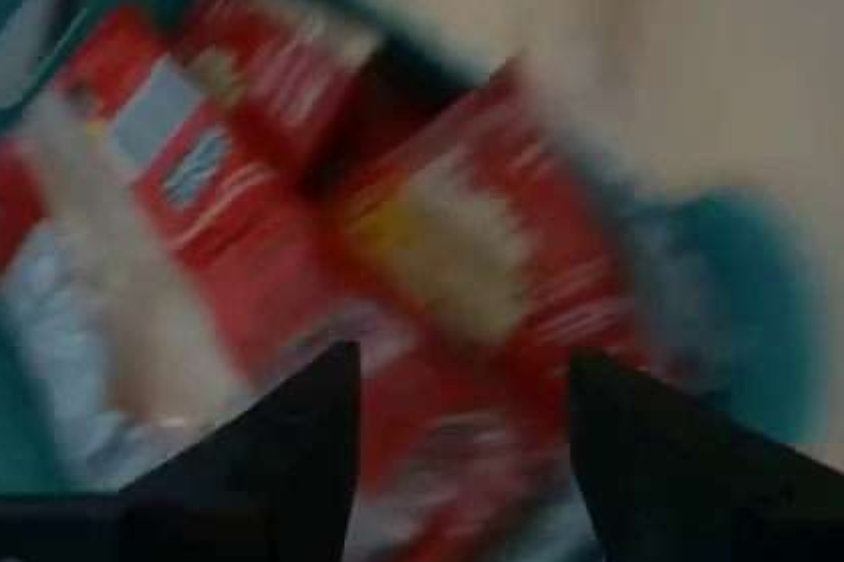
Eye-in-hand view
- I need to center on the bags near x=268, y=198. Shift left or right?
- I'm going with left.
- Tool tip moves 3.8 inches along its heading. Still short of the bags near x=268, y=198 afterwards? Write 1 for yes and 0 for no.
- 0
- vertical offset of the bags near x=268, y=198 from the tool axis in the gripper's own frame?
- A correction of 0.6 inches up.
